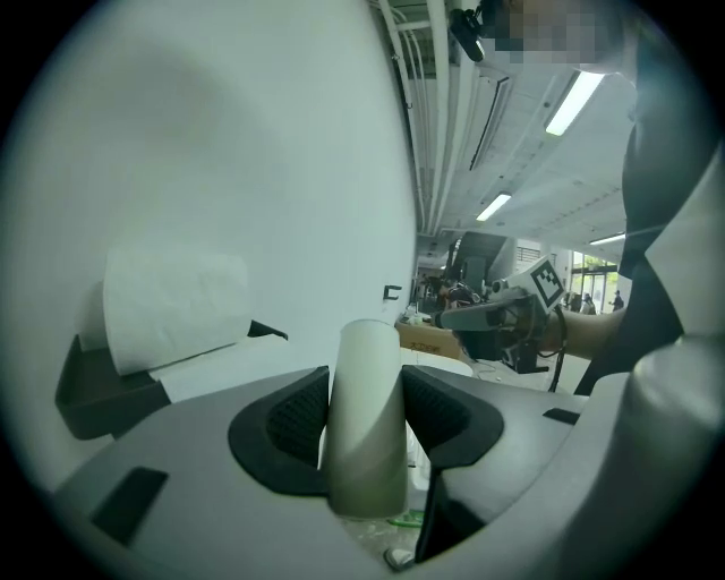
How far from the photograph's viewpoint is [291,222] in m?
0.286

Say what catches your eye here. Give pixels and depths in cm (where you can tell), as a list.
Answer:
- roll [170, 306]
- tube [368, 418]: 7.3 cm

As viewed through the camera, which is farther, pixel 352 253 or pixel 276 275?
pixel 352 253

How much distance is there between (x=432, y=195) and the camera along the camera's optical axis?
9.196 ft

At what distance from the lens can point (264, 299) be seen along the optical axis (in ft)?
0.832

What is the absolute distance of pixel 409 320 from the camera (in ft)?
7.170

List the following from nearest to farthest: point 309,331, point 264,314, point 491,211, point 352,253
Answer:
point 264,314
point 309,331
point 352,253
point 491,211

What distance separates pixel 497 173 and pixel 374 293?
3.135 m

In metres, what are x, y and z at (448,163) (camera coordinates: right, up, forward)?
(1.134, 1.643, 1.825)

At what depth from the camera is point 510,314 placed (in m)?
0.185

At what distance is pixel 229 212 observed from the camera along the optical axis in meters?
0.172

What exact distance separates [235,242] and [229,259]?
24 millimetres

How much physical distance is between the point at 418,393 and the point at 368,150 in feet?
2.640

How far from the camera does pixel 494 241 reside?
507.4 cm

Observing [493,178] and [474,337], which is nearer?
[474,337]

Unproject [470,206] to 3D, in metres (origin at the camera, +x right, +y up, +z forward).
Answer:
(2.509, 1.880, 3.350)

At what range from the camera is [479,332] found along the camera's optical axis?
22.6 centimetres

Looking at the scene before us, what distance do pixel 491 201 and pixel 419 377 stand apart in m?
4.360
